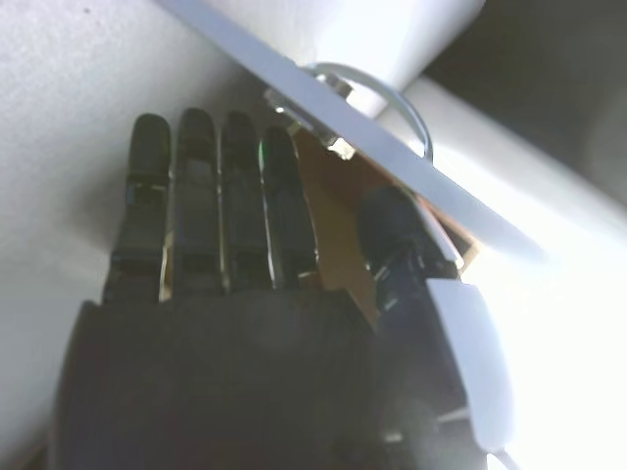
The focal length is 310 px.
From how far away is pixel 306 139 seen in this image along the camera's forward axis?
385 millimetres

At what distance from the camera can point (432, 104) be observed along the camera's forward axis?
23.22 inches

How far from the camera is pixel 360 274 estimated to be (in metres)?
0.340

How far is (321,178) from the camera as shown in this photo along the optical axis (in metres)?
0.375
